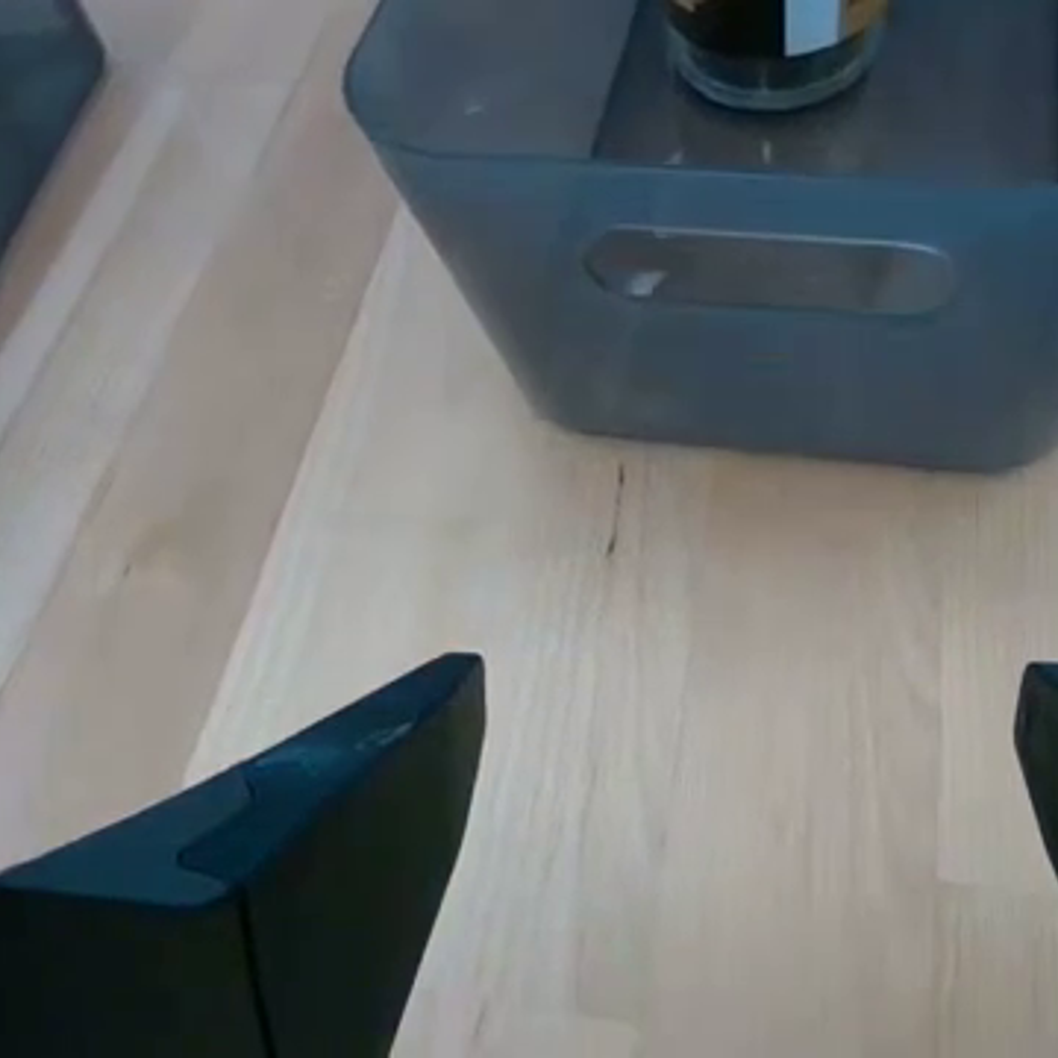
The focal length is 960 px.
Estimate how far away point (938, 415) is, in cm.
17.4
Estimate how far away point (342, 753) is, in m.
0.077
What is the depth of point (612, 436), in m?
0.207
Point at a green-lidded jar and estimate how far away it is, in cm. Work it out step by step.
Location: (765, 54)
Opposite edges: (674, 55), (874, 55)
Apparent size = 874 − 674 = 200 px
True size ≈ 5.1 cm
Depth = focal length × true size ÷ apparent size = 960 × 5.1 ÷ 200 = 24.5 cm
